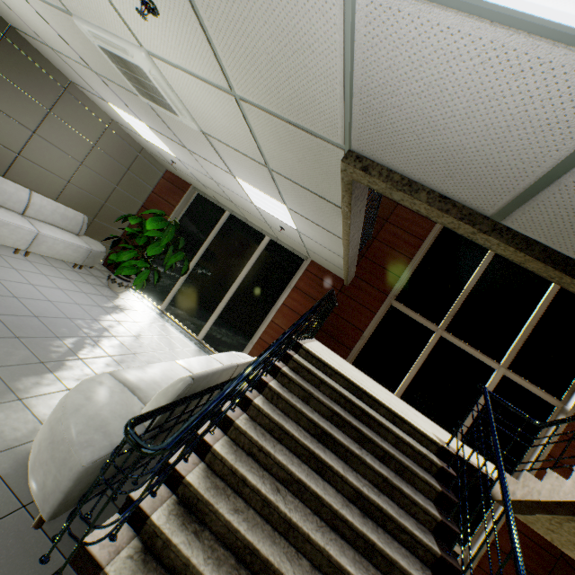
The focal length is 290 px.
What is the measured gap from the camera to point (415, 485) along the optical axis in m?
3.32

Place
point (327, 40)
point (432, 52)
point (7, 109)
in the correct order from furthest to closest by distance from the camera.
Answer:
1. point (7, 109)
2. point (327, 40)
3. point (432, 52)

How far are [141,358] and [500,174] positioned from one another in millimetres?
5163

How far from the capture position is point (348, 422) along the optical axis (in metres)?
3.54

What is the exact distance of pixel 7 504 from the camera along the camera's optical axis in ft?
6.43

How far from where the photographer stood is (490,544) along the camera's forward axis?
18.0 ft

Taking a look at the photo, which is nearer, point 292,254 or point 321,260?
point 321,260

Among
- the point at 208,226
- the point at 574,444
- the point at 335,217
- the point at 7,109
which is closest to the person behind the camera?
the point at 335,217

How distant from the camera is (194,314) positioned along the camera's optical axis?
761 centimetres

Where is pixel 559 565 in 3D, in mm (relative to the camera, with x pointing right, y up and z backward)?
(4893, -5006, -5176)

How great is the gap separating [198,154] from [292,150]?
9.13 feet

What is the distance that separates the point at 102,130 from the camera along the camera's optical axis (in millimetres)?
6293

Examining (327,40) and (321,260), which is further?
(321,260)

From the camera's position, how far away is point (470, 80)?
1.07 metres

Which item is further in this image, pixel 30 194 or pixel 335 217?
pixel 30 194

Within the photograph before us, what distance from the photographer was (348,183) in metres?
2.17

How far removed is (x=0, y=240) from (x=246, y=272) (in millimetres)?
4681

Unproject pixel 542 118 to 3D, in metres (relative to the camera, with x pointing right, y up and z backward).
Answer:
(0.91, 0.61, -1.03)

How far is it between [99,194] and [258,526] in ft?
25.1

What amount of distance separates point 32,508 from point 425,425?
4.82 metres

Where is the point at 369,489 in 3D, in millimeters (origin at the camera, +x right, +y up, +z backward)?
(857, -2103, -2998)

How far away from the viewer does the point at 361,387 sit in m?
4.11

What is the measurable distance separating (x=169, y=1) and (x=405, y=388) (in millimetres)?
6922
